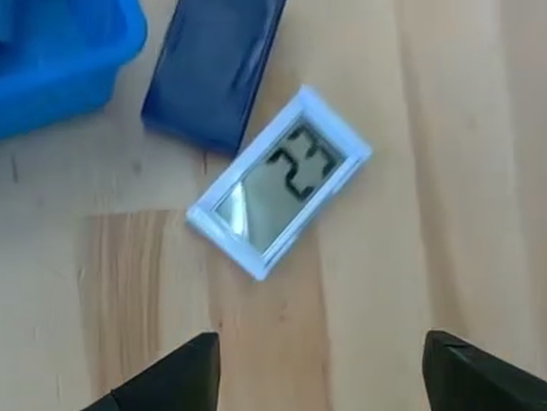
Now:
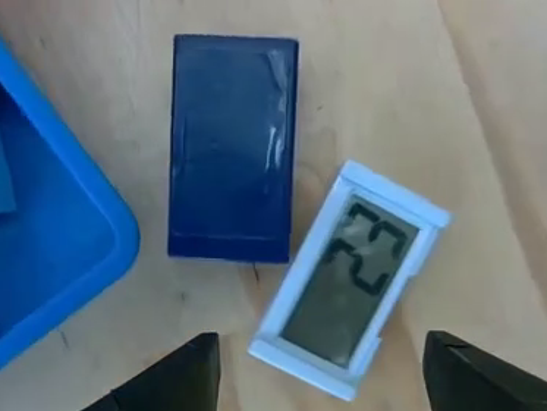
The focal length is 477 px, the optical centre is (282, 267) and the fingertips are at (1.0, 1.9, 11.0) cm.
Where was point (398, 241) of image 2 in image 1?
[328, 164]
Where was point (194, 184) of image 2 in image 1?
[177, 68]
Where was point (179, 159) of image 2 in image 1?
[171, 46]
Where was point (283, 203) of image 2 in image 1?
[244, 108]
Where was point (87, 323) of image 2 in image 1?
[38, 160]
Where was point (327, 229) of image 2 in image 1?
[274, 136]
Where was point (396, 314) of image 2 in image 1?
[312, 221]
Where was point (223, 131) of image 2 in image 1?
[213, 32]
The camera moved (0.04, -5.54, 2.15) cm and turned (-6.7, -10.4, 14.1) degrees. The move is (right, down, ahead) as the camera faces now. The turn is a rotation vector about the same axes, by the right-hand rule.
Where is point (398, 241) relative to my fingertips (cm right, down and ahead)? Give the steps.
In image 1: (328, 164)
Lens distortion: small
Without the rotation = (328, 164) rotated by (6.7, 10.4, -14.1) degrees = (384, 80)
Parallax in y = 80 − 241 = -161 px
Pixels from centre = 80 − 267 = -187 px
Depth = (focal length × move down − pixels from centre × move ahead) / parallax = (477 × (-5.54) − (-187) × 2.15) / (-161) = (-2642.58 − (-402.05)) / (-161) = -2240.53 / (-161) = 13.9 cm
Right of the camera = (x − centre x) × depth / focal length = (398 − 282) × 13.9 / 477 = 3.4 cm
Down from the camera = (y − centre y) × depth / focal length = (241 − 267) × 13.9 / 477 = -0.8 cm
Offset = (right, down, depth) − fingertips = (3.4, -0.8, 13.9) − (1.0, 1.9, 11.0) = (2.4, -2.7, 2.9) cm
Would the fingertips close on that exact spot? no
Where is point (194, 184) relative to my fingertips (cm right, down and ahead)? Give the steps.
In image 1: (177, 68)
Lens distortion: small
Without the rotation = (177, 68) rotated by (6.7, 10.4, -14.1) degrees = (208, 30)
Parallax in y = 30 − 184 = -154 px
Pixels from centre = 30 − 267 = -237 px
Depth = (focal length × move down − pixels from centre × move ahead) / parallax = (477 × (-5.54) − (-237) × 2.15) / (-154) = (-2642.58 − (-509.55)) / (-154) = -2133.03 / (-154) = 13.9 cm
Right of the camera = (x − centre x) × depth / focal length = (194 − 282) × 13.9 / 477 = -2.6 cm
Down from the camera = (y − centre y) × depth / focal length = (184 − 267) × 13.9 / 477 = -2.4 cm
Offset = (right, down, depth) − fingertips = (-2.6, -2.4, 13.9) − (1.0, 1.9, 11.0) = (-3.6, -4.3, 2.9) cm
Would the fingertips close on that exact spot? no
